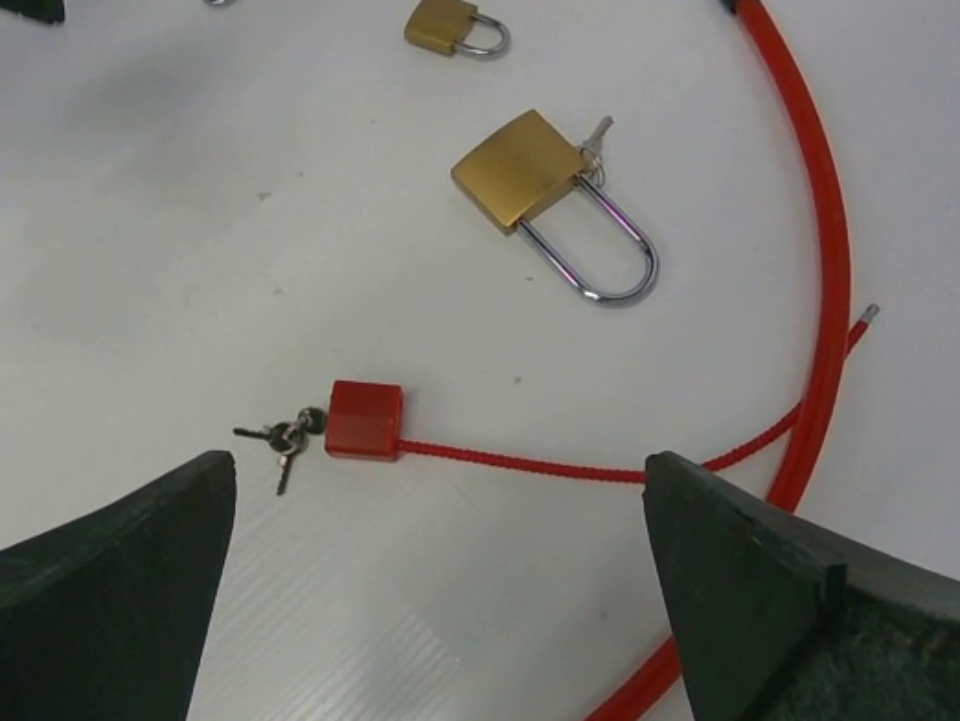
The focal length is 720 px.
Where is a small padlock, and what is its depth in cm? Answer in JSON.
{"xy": [442, 19], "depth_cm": 41.9}
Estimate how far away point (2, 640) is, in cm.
7.1
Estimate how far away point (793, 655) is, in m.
0.086
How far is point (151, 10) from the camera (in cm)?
44.9
